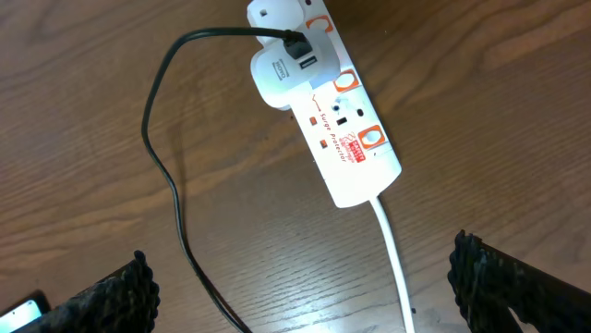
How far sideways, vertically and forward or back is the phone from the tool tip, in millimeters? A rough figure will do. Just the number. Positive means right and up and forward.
(-303, -221, 168)

